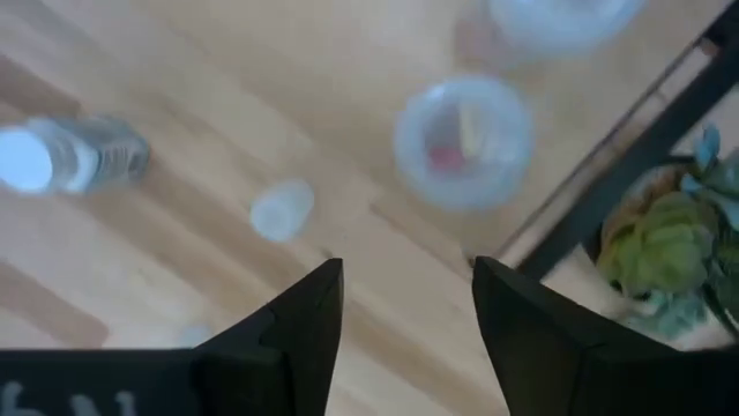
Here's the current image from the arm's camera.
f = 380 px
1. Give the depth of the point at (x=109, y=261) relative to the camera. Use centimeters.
Its depth is about 33.8 centimeters.
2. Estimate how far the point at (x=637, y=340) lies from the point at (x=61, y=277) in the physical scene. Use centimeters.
It comes to 44.0 centimeters.
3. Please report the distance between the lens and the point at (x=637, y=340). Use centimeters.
I'd say 6.1 centimeters.
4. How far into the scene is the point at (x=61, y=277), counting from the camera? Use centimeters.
About 34.5 centimeters.
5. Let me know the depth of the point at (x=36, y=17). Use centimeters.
28.7 centimeters or so.
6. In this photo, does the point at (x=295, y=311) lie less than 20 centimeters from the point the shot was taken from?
Yes
